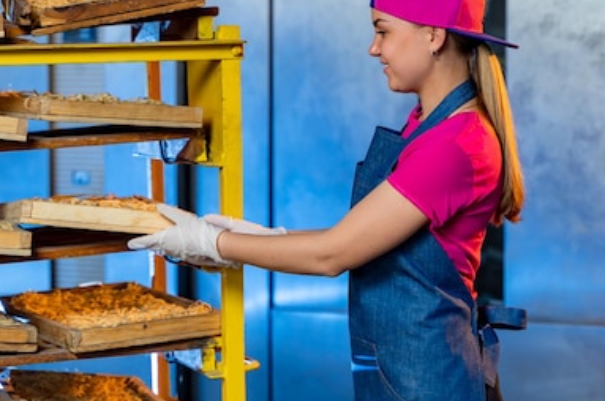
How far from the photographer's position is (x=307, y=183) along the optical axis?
587 centimetres

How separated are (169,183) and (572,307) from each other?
5.07 ft

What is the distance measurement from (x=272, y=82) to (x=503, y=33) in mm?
859

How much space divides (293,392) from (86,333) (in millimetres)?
2371

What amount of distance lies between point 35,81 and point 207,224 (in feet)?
8.32

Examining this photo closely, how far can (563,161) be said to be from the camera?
18.5 feet

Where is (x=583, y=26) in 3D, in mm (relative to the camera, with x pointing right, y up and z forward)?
(977, 607, 5560)

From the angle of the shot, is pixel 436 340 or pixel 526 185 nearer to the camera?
pixel 436 340

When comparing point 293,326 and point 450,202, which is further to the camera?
point 293,326

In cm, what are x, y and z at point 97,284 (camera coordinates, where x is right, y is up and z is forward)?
(-55, -23, 424)

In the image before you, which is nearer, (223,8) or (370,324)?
(370,324)

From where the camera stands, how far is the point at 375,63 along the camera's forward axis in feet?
18.9

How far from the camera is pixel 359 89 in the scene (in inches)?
228

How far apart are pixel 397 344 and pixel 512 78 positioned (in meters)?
2.35

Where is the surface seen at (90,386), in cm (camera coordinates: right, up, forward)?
(-55, -48, 412)

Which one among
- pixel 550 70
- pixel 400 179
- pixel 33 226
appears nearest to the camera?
pixel 400 179

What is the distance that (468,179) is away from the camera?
134 inches

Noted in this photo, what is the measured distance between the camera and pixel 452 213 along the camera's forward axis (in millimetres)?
3411

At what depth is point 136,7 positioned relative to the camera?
3.69m

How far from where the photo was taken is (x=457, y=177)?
339 centimetres

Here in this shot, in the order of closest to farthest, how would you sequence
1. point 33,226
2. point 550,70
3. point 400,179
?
point 400,179 < point 33,226 < point 550,70

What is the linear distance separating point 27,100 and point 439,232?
3.21 ft

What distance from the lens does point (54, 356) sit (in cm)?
369
